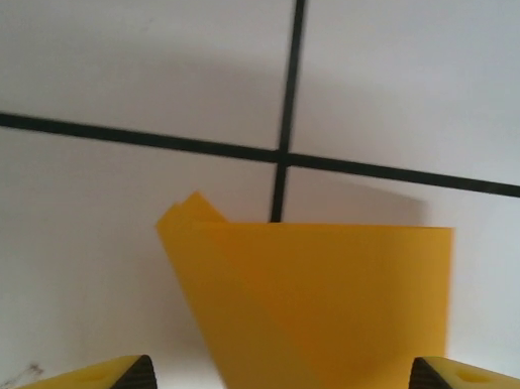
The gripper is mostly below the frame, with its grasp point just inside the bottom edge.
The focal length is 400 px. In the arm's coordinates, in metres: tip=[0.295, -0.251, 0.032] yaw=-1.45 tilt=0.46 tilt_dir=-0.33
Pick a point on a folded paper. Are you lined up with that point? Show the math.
Folded paper: at (339, 307)
Going straight down, the gripper lands at: (263, 340)
Gap right in the image ≈ 0.023 m
Gap up in the image ≈ 0.009 m
Image right, in the arm's axes = (cos(yaw), sin(yaw)) = (cos(-1.45), sin(-1.45)) = (0.121, -0.993)
Image up, in the arm's axes = (-sin(yaw), cos(yaw)) = (0.993, 0.121)
Move = gap right × image right + gap up × image up = 0.023 × (0.121, -0.993) + 0.009 × (0.993, 0.121) = (0.012, -0.022) m
Goal = tip + move = (0.295, -0.251) + (0.012, -0.022) = (0.307, -0.273) m
Length of the move = √(0.012² + (-0.022)²) = 0.025 m
Lined up (within 0.02 m)? 0.025 ≥ 0.02, so no
